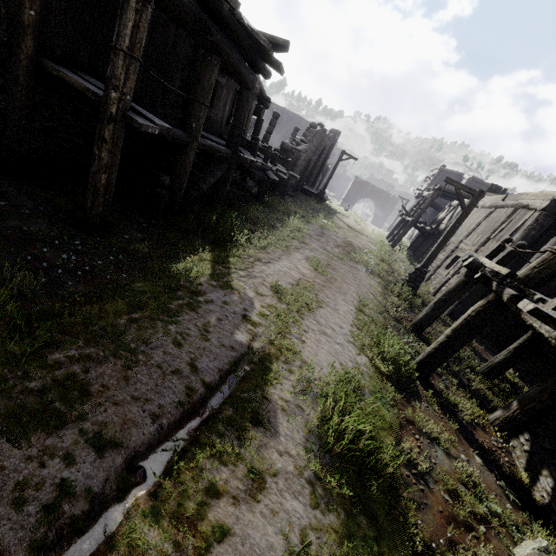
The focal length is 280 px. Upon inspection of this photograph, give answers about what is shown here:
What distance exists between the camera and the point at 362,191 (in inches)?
1689

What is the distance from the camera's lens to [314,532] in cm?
271

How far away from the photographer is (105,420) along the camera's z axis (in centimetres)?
273

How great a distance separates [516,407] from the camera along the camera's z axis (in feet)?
19.6

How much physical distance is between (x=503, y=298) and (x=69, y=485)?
6625 mm

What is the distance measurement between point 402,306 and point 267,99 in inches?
474

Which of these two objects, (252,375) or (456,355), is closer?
(252,375)

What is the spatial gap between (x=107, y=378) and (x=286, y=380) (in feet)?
7.83

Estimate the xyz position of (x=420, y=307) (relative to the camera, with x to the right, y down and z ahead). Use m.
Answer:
(5.58, 1.14, 10.92)

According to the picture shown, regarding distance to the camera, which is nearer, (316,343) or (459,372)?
(316,343)

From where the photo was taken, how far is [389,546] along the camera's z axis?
301 centimetres

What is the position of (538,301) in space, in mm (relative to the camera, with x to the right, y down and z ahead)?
(3959, 364, 4230)

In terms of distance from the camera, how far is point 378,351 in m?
6.30

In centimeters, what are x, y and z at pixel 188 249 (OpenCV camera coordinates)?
(-213, -67, 659)

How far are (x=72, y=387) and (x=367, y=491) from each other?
343 centimetres

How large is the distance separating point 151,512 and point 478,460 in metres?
5.57

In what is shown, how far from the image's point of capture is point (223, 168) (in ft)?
29.8

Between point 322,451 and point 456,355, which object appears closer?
point 322,451

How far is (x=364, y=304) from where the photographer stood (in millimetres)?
8242

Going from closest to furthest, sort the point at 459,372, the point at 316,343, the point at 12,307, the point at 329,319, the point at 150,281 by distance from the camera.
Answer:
the point at 12,307
the point at 150,281
the point at 316,343
the point at 329,319
the point at 459,372

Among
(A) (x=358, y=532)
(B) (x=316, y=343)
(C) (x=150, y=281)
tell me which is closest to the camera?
(A) (x=358, y=532)

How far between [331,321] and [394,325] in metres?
3.11

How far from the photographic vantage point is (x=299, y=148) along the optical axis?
667 inches
